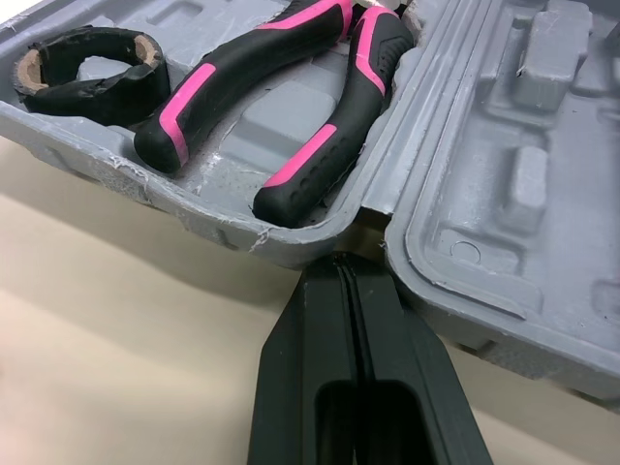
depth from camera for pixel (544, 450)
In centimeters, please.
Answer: Approximately 7.6 centimeters
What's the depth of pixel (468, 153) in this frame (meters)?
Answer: Approximately 0.106 meters
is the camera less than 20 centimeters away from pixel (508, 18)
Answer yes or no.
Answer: Yes
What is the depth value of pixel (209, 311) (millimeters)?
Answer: Approximately 91 millimeters
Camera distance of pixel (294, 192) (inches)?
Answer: Approximately 3.4 inches
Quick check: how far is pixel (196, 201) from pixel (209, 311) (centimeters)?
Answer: Approximately 2.7 centimeters
